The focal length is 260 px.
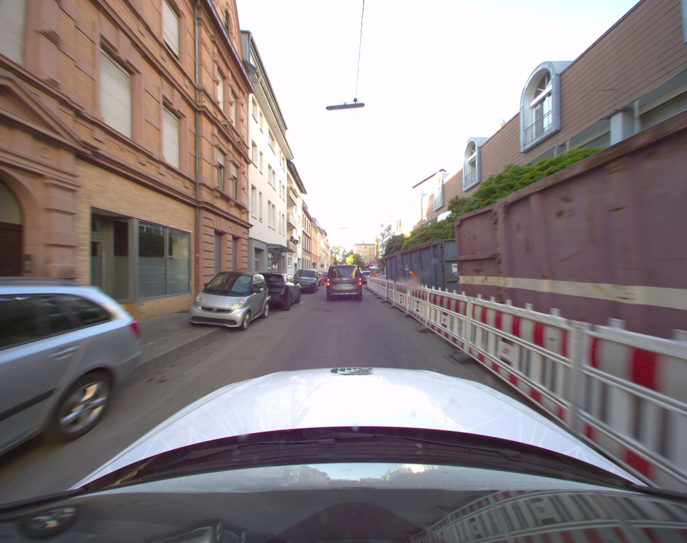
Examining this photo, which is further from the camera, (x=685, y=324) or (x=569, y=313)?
(x=569, y=313)

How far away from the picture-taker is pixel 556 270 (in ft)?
9.85

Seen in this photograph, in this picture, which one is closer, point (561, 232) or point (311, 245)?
point (561, 232)

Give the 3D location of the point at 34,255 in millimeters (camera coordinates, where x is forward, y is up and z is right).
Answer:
(4991, 276, -6086)

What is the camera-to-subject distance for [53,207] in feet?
16.6

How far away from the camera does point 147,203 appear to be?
304 inches

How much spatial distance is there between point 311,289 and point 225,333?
12.6m

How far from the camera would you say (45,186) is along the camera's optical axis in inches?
197

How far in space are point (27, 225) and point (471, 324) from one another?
8491mm

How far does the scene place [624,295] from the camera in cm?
226

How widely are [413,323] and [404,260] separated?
3.11 metres

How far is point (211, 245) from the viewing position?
429 inches

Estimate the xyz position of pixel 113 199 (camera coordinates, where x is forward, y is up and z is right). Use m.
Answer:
(6.57, 1.78, -5.99)

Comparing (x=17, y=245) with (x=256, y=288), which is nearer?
(x=17, y=245)

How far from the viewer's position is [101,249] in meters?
6.85

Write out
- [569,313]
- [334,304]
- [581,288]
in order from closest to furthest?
[581,288]
[569,313]
[334,304]

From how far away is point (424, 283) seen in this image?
840 centimetres

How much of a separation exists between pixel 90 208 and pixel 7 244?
5.24 feet

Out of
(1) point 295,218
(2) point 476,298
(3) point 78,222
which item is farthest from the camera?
(1) point 295,218

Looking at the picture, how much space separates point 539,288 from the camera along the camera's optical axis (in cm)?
329

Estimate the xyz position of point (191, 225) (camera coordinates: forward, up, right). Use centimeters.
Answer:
(994, 169, -605)

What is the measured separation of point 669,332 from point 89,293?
5.13 meters

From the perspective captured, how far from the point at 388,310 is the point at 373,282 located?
9561 millimetres
